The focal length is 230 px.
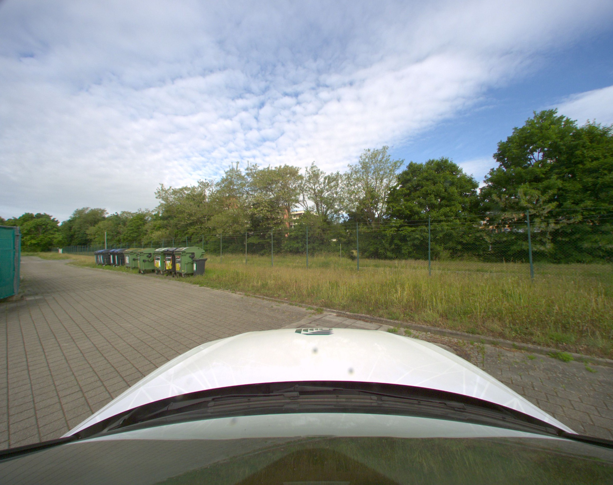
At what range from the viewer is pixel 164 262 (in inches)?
472

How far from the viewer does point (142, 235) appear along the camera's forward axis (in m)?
59.4

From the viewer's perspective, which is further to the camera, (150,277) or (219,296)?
(150,277)

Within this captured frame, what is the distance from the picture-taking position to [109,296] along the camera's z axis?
273 inches

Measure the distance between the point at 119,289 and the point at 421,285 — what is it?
966 cm

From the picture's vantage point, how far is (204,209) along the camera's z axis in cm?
4586

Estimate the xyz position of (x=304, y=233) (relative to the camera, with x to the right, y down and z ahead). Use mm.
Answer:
(-754, -881, 27933)

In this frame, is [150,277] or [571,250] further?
[571,250]

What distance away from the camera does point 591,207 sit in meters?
13.9

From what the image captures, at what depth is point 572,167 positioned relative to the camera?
1550 centimetres

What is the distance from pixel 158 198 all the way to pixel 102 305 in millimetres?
49959

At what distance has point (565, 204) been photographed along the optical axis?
14.3 m

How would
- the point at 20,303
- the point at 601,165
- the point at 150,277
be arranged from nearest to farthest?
the point at 20,303, the point at 150,277, the point at 601,165

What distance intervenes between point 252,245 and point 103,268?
1949 cm

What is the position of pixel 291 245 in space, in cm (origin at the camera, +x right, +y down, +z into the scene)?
(-237, 51, 2804)

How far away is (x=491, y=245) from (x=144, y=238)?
224 ft

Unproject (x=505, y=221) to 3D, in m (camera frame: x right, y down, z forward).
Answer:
(18.05, -1.84, 21.27)

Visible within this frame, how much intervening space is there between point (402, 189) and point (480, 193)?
5956mm

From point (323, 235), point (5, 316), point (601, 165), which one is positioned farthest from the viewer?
point (323, 235)

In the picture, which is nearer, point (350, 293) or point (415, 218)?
point (350, 293)

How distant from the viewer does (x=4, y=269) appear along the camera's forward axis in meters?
5.83

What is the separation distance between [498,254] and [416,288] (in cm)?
1855

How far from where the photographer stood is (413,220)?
829 inches
